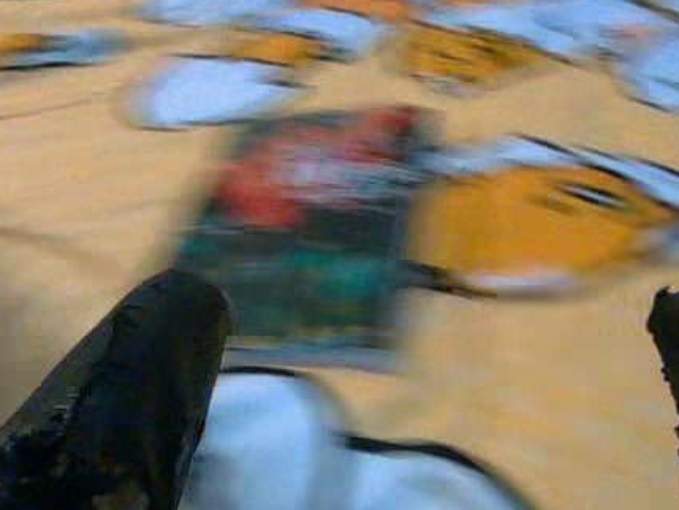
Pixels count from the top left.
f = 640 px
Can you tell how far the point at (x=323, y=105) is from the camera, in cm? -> 47 cm from the camera.
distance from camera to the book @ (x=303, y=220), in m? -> It's about 0.36 m away.
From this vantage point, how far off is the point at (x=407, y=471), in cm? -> It's 25 cm away.
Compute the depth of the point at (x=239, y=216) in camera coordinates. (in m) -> Depth: 0.38 m.
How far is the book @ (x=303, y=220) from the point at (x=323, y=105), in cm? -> Straight line: 14 cm.
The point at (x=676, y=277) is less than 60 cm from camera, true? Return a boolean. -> true
